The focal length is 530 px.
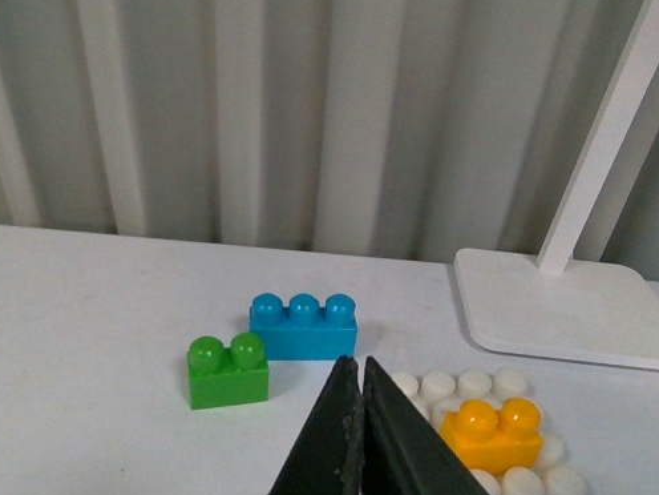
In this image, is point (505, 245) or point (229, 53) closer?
point (229, 53)

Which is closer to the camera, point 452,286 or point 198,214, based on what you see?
point 452,286

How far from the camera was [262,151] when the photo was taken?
2.051 ft

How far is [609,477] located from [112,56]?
61.2cm

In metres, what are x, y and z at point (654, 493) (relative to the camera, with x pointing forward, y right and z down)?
(0.409, 0.249, 0.188)

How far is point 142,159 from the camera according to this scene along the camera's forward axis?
2.083ft

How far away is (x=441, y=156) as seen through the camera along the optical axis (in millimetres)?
655

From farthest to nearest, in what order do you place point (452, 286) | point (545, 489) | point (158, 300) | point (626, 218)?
point (626, 218) → point (452, 286) → point (158, 300) → point (545, 489)

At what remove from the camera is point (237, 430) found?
16.28 inches

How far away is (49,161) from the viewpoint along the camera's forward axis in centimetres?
66.9

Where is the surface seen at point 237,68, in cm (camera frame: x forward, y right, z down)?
(58.2, -10.1, -19.4)

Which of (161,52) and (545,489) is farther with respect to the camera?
(161,52)

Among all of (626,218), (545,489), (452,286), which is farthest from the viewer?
(626,218)

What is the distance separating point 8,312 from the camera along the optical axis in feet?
1.67

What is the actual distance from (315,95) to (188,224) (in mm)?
248

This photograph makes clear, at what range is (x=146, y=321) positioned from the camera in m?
0.52

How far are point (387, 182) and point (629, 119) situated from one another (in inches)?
10.21

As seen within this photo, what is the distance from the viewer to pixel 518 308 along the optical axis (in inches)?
22.30

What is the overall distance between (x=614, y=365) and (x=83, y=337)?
1.713 ft

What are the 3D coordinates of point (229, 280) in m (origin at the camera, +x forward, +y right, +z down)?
(0.590, -0.113, 0.037)

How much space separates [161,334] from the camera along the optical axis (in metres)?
0.50

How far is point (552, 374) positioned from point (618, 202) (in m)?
0.25

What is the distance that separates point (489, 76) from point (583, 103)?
0.393 ft
